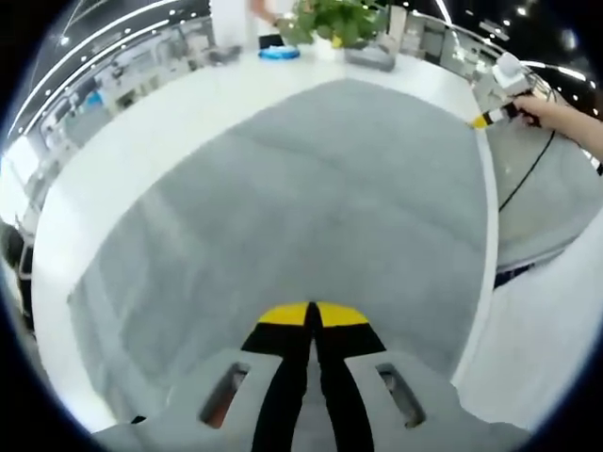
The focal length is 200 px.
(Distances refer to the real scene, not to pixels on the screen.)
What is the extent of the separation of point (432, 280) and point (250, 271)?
0.409 ft

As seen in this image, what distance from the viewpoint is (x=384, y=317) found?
106mm

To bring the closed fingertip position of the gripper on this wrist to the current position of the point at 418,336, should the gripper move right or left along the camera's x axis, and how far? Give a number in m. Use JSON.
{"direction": "right", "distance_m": 0.072}

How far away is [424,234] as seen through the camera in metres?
0.14

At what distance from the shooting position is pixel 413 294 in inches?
4.48

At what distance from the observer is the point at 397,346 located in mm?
96

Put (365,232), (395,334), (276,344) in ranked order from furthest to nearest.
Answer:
(365,232), (395,334), (276,344)

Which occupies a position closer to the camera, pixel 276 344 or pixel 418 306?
pixel 276 344

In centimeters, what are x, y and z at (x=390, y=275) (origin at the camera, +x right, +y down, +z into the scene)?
(5.4, 3.3, 12.2)

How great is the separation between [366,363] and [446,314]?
0.285ft

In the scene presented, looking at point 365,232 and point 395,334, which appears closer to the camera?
point 395,334

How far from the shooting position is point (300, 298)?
0.371 feet

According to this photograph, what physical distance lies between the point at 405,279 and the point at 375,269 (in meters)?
0.02

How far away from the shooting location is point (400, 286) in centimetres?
11.7

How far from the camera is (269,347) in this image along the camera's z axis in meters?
0.07

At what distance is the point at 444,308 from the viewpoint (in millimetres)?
106

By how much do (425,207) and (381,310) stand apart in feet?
0.32

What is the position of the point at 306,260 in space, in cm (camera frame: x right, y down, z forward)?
(-0.1, 2.2, 12.6)

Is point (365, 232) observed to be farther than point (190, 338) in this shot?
Yes

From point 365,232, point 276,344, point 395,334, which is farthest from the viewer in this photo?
point 365,232

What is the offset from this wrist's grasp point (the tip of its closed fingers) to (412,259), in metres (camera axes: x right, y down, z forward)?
(0.076, -0.026, 0.003)

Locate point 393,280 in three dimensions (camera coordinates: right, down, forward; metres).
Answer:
(0.055, 0.036, 0.120)

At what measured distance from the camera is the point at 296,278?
0.393ft

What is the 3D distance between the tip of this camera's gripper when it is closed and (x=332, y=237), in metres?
0.05

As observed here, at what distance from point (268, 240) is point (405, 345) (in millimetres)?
113

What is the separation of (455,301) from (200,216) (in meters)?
0.20
